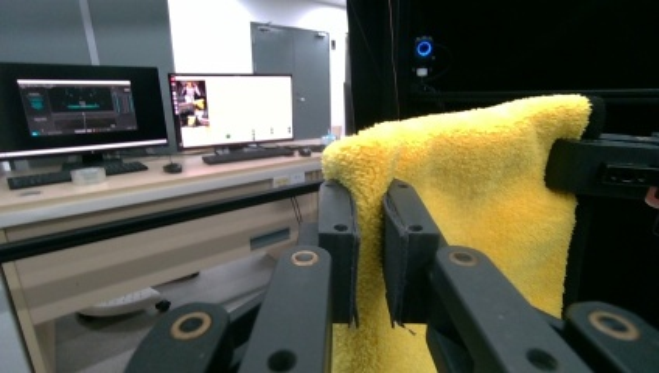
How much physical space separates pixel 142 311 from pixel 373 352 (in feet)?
6.37

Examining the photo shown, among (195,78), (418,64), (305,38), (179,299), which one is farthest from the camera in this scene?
(305,38)

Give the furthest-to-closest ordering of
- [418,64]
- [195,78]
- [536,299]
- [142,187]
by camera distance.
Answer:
1. [195,78]
2. [418,64]
3. [142,187]
4. [536,299]

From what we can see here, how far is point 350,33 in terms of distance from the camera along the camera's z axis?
50.39 inches

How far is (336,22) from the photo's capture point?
521.2 cm

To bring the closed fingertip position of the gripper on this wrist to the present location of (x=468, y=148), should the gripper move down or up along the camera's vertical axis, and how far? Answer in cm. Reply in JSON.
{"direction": "up", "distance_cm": 2.2}

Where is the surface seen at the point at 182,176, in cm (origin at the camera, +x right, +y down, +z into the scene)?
(-57.6, -4.1, 131.6)

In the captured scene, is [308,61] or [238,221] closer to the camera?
[238,221]

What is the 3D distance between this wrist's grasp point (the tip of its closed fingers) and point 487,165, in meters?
0.06

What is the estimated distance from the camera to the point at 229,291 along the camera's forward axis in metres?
1.86

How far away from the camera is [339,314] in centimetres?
8.1

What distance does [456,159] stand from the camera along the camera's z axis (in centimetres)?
12.8

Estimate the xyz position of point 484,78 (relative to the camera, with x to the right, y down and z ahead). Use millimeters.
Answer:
(602, -423, 1311)

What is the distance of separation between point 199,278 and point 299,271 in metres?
2.13

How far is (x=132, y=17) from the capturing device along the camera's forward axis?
1586 mm

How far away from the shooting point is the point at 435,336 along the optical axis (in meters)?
0.07

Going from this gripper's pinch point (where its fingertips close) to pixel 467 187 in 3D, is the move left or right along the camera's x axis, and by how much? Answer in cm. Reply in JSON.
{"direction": "right", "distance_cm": 4.6}

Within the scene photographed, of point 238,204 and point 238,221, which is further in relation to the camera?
point 238,221

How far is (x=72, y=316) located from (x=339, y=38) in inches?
193.54

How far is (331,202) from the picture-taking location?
3.63 inches

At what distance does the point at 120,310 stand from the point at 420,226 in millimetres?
1891

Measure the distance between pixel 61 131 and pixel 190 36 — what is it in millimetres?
3150

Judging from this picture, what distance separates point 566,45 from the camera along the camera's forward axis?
42.47 inches

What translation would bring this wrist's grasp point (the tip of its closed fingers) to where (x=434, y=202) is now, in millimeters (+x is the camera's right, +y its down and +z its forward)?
(30, -1, 15)

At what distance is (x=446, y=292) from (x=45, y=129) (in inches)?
68.18

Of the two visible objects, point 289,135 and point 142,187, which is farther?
point 289,135

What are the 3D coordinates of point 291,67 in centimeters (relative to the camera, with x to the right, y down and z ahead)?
(-56.3, -174.3, 492.5)
